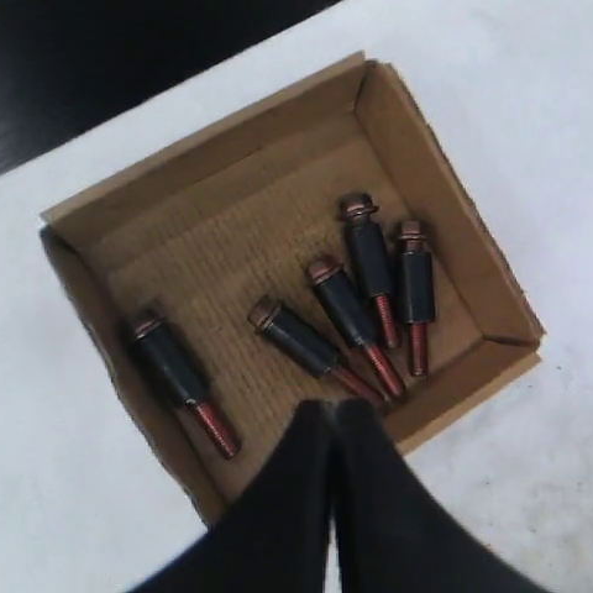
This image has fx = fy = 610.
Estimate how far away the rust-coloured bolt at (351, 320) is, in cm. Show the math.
Actual size ≈ 7.8 cm
Opposite edges: (317, 258), (394, 398)
Size in the image = √((394 − 317)² + (398 − 258)²) = 160 px
Depth = focal length × actual size ÷ size in the image = 610 × 7.8 ÷ 160 = 29.7 cm
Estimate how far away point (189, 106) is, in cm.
29.6
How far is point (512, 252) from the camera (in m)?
0.32
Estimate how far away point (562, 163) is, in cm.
33.2
